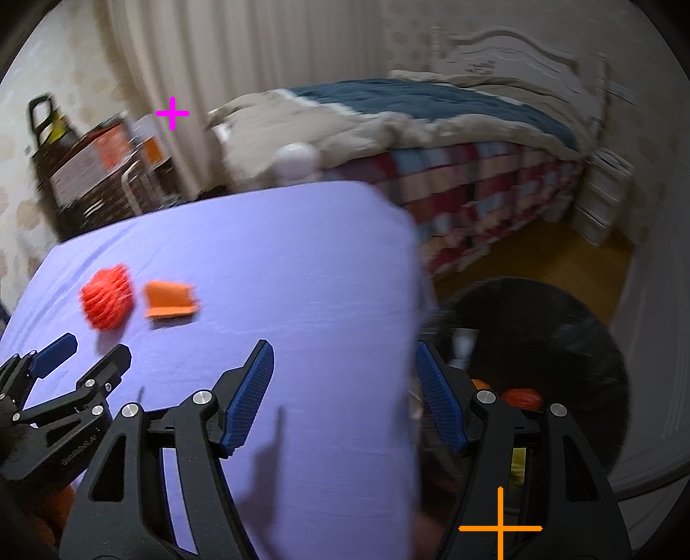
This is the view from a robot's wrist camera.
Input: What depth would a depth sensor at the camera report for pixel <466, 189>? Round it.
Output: about 0.59 m
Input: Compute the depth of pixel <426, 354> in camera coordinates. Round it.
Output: about 0.10 m
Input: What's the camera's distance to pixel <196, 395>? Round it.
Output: about 0.07 m
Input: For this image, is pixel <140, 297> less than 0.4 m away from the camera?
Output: yes
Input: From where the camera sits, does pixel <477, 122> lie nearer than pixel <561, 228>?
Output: yes
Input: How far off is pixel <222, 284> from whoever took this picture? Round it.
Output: about 0.21 m
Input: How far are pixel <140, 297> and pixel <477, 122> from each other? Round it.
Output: about 0.71 m
